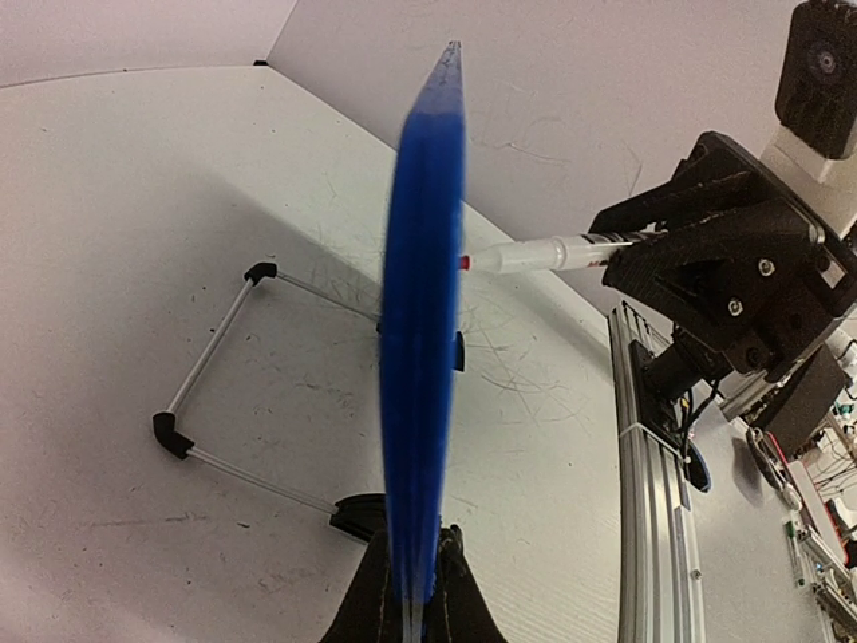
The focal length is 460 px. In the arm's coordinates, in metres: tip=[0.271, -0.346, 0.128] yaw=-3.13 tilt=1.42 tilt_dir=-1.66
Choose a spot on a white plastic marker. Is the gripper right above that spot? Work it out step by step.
White plastic marker: pixel (584, 251)
Spot straight below the gripper: (268, 635)
Gap right in the image ≈ 0.024 m
Gap up in the image ≈ 0.070 m
Image right, in the arm's axes = (cos(yaw), sin(yaw)) = (cos(-3.13), sin(-3.13)) = (-1.000, -0.012)
Image up, in the arm's axes = (-sin(yaw), cos(yaw)) = (0.012, -1.000)
Move = gap right * image right + gap up * image up = 0.024 * (-1.000, -0.012) + 0.070 * (0.012, -1.000) = (-0.023, -0.070) m
Goal = tip + move = (0.271, -0.346) + (-0.023, -0.070) = (0.248, -0.416) m
Length of the move = sqrt((-0.023)^2 + (-0.070)^2) = 0.074 m
Lined up (within 0.02 m)? 0.074 >= 0.02, so no
